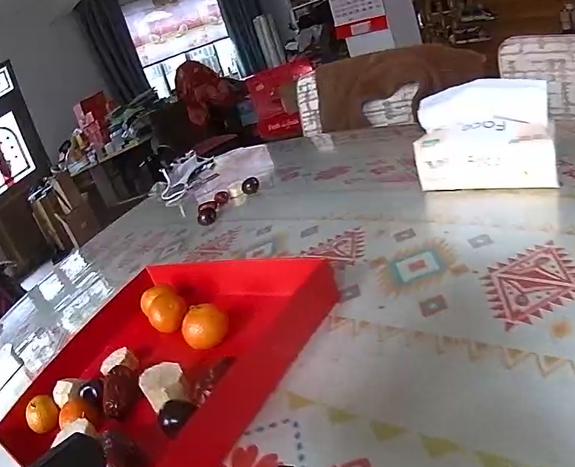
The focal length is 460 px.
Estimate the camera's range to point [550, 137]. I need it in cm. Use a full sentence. The z-distance from the camera to point [550, 137] is 36.5 centimeters.
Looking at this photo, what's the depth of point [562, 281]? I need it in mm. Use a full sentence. Point [562, 281] has a depth from the camera of 260 millimeters.
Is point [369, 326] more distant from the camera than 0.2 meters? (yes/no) Yes.
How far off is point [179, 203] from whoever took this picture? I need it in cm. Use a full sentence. Point [179, 203] sits 83.4 centimeters from the camera.
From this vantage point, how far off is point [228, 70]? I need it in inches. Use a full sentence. The camera is separated from point [228, 70] by 261.7 inches.
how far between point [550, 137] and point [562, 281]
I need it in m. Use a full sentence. As the crow flies, point [550, 137] to point [562, 281] is 0.173 meters.
